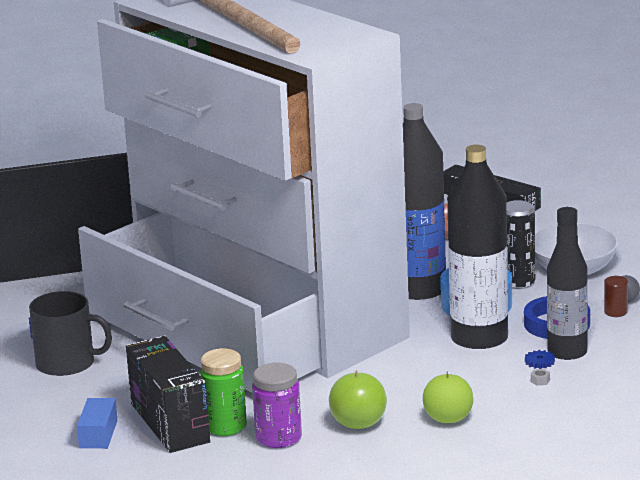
<question>Find the distance between point [604, 53] and the camera. Give it in m. Format: JSON</question>
<answer>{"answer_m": 4.59}</answer>
<question>Please tell me the depth of the laptop at pixel [58, 212] as seen from the camera. Give it in m. Format: JSON</question>
<answer>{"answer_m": 3.72}</answer>
<question>Let me know the depth of the gear at pixel [539, 359]. Give it in m. Format: JSON</question>
<answer>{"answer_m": 3.44}</answer>
<question>Along the viewing direction, how far away is the jar at pixel [276, 405] in m? Format: JSON</question>
<answer>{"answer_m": 3.22}</answer>
<question>I'm trying to figure out if point [627, 128] or the bottle at pixel [423, 206] is closer to the camera. Which? Format: JSON</question>
<answer>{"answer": "bottle at pixel [423, 206]"}</answer>
